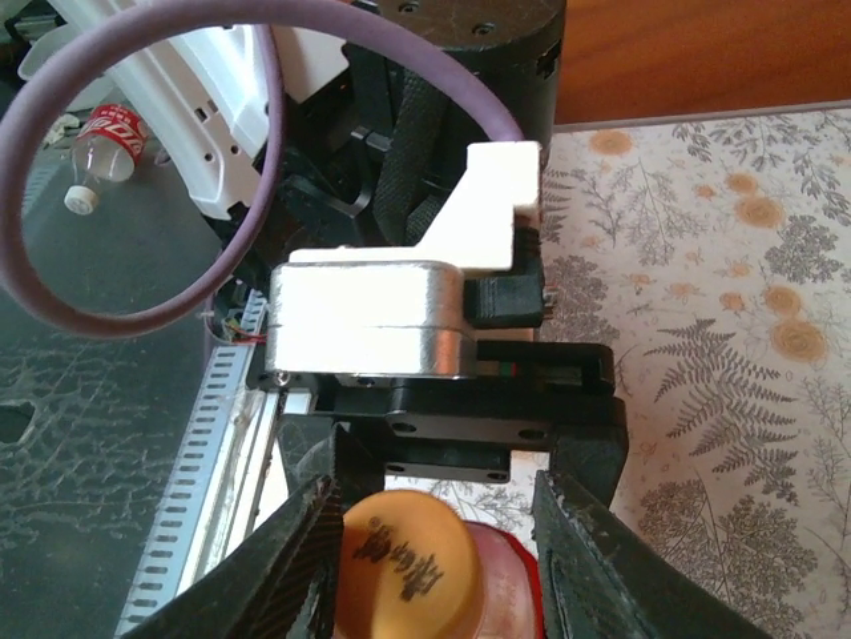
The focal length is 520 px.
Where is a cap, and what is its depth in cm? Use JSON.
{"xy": [412, 582], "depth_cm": 8.7}
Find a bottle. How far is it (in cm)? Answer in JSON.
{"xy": [108, 147], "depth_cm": 64.1}
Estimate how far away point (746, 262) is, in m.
0.466
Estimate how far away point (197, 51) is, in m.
0.236
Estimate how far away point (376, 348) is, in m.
0.101
